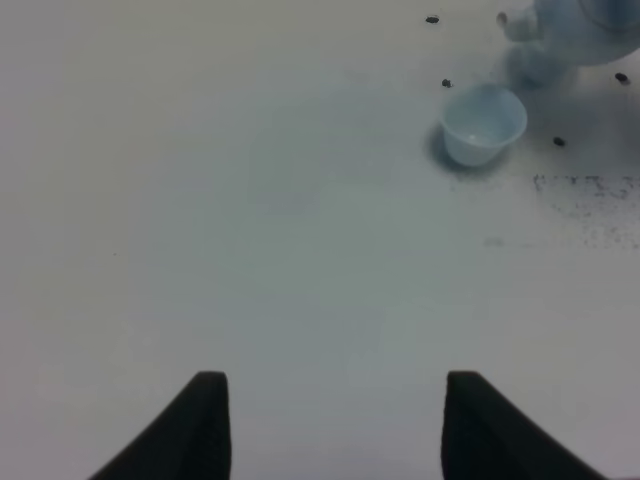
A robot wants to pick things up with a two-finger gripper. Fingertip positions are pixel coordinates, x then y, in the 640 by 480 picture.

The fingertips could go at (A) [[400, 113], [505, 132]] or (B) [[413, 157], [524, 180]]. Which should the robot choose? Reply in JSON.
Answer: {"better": "B", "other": "finger_hits_object"}

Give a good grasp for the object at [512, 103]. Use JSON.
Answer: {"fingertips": [[418, 130], [529, 161]]}

